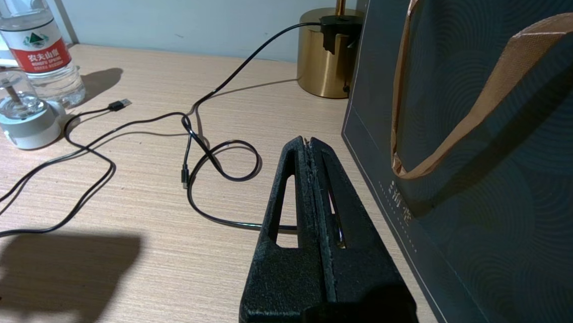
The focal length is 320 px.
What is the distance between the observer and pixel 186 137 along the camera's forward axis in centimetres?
44.0

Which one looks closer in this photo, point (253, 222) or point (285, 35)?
point (253, 222)

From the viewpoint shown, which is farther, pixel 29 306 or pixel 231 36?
pixel 231 36

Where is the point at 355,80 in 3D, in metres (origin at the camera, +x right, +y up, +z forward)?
(0.081, 0.096, 0.385)

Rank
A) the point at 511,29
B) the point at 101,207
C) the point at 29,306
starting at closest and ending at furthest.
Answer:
the point at 511,29
the point at 29,306
the point at 101,207

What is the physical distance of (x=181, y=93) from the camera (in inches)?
20.38

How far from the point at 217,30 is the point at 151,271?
1.480 feet

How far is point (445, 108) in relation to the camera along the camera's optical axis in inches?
9.24

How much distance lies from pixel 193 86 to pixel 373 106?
317 millimetres

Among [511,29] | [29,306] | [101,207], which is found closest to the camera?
[511,29]

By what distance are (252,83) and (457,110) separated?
0.385m

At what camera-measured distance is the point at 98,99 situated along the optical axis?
499 mm

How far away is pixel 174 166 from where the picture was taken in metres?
0.400

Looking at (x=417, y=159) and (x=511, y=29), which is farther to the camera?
(x=417, y=159)

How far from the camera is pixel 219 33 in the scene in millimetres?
594

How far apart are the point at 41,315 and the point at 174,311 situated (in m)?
0.110

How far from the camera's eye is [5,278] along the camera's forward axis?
286 millimetres

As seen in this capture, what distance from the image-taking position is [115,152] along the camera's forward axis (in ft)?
1.353

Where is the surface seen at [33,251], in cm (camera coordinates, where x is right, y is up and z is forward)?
(-24.5, -8.7, 30.7)

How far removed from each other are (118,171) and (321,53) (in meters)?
0.323

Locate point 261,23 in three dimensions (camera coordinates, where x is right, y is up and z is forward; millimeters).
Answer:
(-45, 245, 575)

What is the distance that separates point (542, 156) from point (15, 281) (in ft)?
1.338

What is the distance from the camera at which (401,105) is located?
0.282 m
